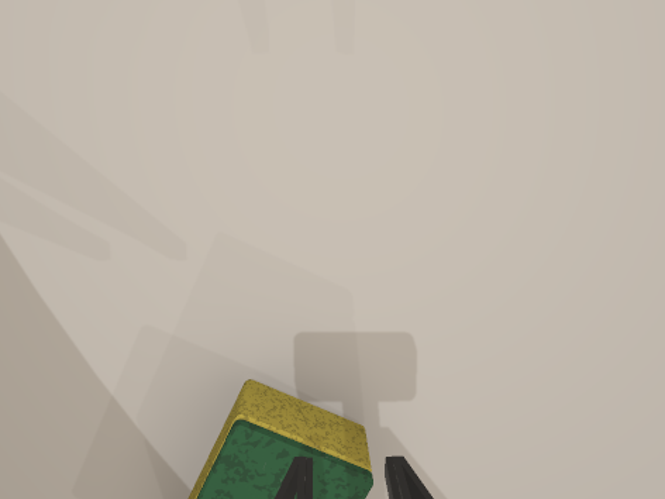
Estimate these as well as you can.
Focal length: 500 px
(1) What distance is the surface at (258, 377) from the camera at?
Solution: 0.225 meters
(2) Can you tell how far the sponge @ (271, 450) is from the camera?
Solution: 0.192 meters
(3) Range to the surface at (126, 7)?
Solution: 0.184 meters
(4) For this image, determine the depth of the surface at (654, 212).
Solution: 0.211 meters
